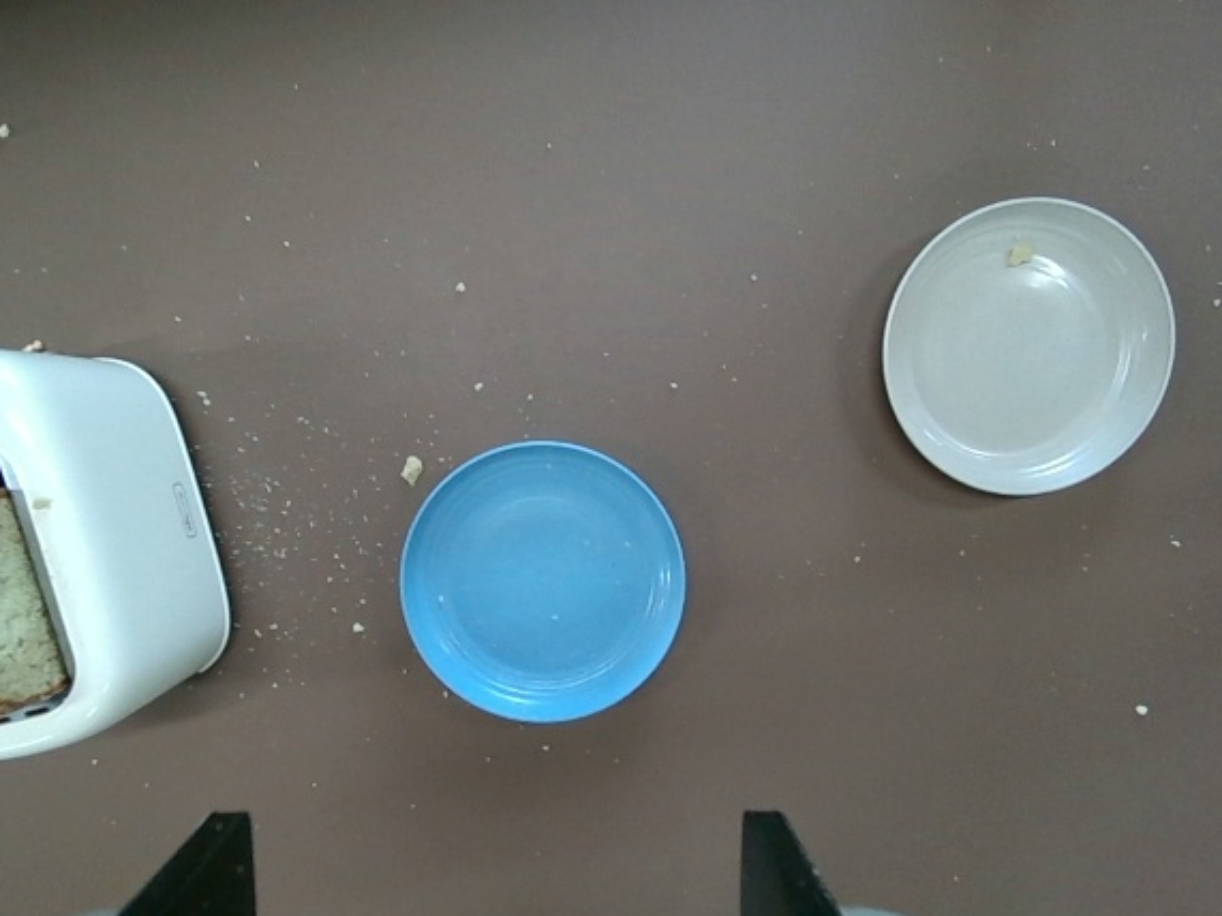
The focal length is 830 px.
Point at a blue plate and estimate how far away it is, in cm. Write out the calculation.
Location: (542, 559)
Edges: (401, 582), (683, 582)
Size in the image = 683 − 401 = 282 px
Real size ≈ 19.6 cm
Distance from the camera = focal length × real size ÷ size in the image = 830 × 19.6 ÷ 282 = 57.7 cm
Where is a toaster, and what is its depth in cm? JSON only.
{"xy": [82, 437], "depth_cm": 45.6}
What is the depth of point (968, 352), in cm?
56.4
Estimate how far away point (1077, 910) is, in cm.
62.2
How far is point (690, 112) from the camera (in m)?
0.56
